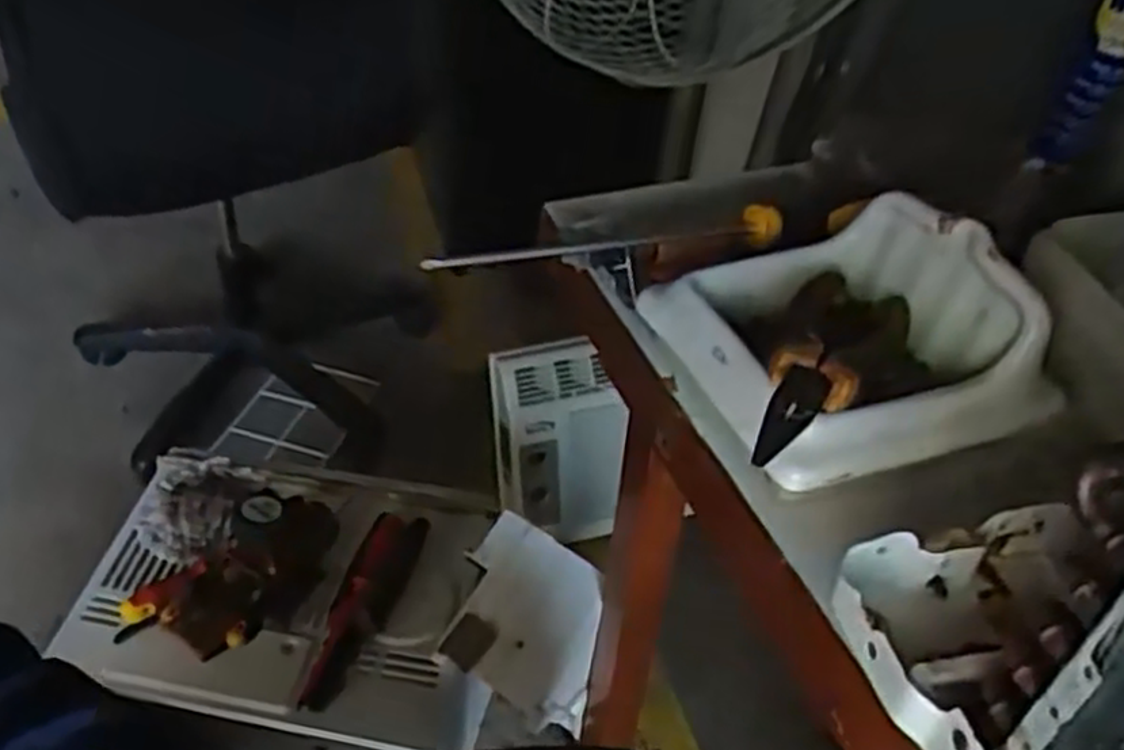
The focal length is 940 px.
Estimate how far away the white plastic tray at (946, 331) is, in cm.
45.2
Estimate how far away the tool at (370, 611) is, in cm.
96.7
